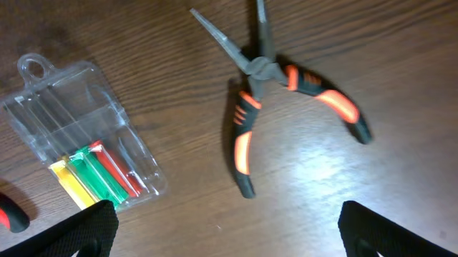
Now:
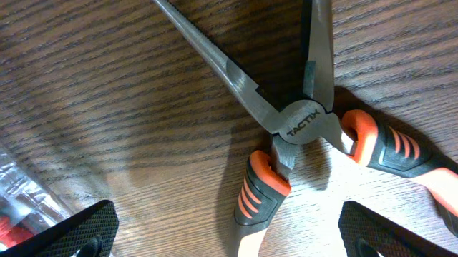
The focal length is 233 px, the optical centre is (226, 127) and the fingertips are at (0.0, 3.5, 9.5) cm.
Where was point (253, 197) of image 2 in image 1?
[241, 111]
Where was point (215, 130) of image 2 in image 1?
[220, 81]
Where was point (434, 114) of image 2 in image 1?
[329, 69]
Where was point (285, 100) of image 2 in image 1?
[253, 58]
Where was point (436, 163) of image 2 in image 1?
[328, 87]
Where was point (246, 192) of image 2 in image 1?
[237, 110]
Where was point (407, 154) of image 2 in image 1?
[312, 82]
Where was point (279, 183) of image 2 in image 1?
[254, 101]
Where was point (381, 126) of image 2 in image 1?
[300, 70]
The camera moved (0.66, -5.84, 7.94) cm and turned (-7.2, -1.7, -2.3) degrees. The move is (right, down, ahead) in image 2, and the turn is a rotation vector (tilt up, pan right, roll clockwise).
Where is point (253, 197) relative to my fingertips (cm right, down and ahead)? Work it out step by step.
Match in image 1: (241, 111)
Lens distortion: small
With the camera's turn undone = (241, 111) rotated by (7.2, 1.7, 2.3) degrees = (250, 82)
Disparity in y = 82 − 197 = -115 px
Pixels from centre = 82 − 127 = -45 px
Depth = (focal length × move down − pixels from centre × move ahead) / disparity = (233 × (-5.84) − (-45) × 7.94) / (-115) = (-1360.72 − (-357.3)) / (-115) = -1003.42 / (-115) = 8.7 cm
Right of the camera = (x − centre x) × depth / focal length = (253 − 226) × 8.7 / 233 = 1.0 cm
Down from the camera = (y − centre y) × depth / focal length = (197 − 127) × 8.7 / 233 = 2.6 cm
Offset = (right, down, depth) − fingertips = (1.0, 2.6, 8.7) − (0.0, 3.5, 9.5) = (1.0, -0.9, -0.8) cm
Between the fingers? maybe
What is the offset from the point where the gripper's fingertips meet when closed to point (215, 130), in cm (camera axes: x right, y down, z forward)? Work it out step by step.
Match in image 1: (220, 81)
Lens distortion: small
With the camera's turn undone = (220, 81) rotated by (7.2, 1.7, 2.3) degrees = (229, 50)
Disparity in y = 50 − 130 = -80 px
Pixels from centre = 50 − 127 = -77 px
Depth = (focal length × move down − pixels from centre × move ahead) / disparity = (233 × (-5.84) − (-77) × 7.94) / (-80) = (-1360.72 − (-611.38)) / (-80) = -749.34 / (-80) = 9.4 cm
Right of the camera = (x − centre x) × depth / focal length = (215 − 226) × 9.4 / 233 = -0.4 cm
Down from the camera = (y − centre y) × depth / focal length = (130 − 127) × 9.4 / 233 = 0.1 cm
Offset = (right, down, depth) − fingertips = (-0.4, 0.1, 9.4) − (0.0, 3.5, 9.5) = (-0.4, -3.4, -0.1) cm
Between the fingers? no
